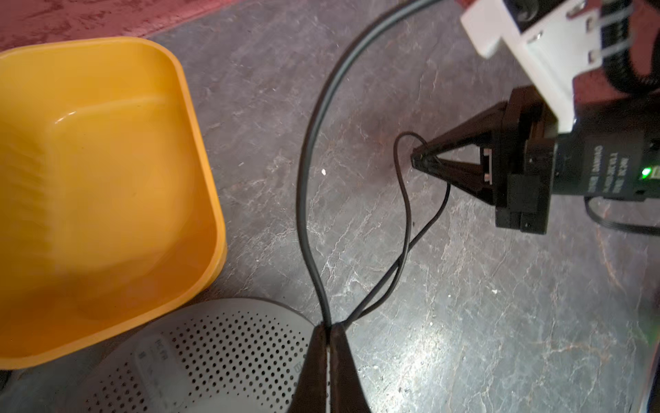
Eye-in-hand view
- Are the camera and point (546,323) separated by more than 10 centimetres? Return JSON.
- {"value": true}
- the depth at point (167,372), in centimeters? Return JSON.
- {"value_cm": 15.0}
- Is point (559,99) or point (382,162) the nearer one? Return JSON.
- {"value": "point (559,99)"}
- Does point (390,211) fall at a range of less than 12 centimetres from the camera? Return JSON.
- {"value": false}
- What distance separates point (559,99) from point (138,137), in centimeters? Return JSON.
- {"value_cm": 36.5}
- Straight-line distance, point (382,162) to point (546,323), in centimeters? Return JSON.
- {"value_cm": 26.8}
